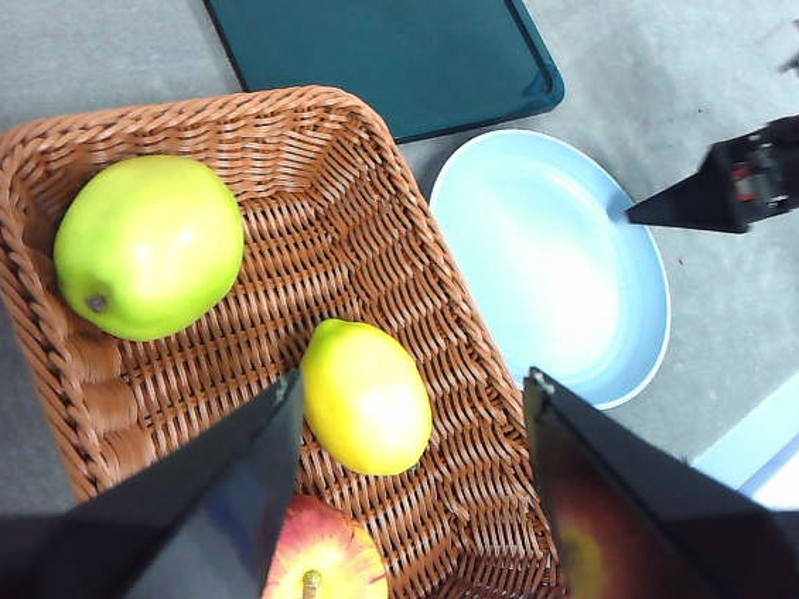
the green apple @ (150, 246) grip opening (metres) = 0.079
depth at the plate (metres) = 0.468
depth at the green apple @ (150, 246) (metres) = 0.254
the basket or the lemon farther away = basket
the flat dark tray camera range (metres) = 0.467
